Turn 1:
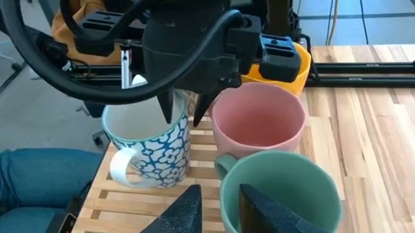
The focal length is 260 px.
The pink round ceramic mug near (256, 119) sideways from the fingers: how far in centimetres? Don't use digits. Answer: Six centimetres right.
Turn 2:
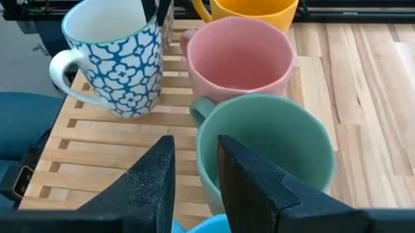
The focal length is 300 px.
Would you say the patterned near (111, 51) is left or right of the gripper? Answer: Left.
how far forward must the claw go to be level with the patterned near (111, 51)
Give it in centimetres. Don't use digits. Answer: Fourteen centimetres.
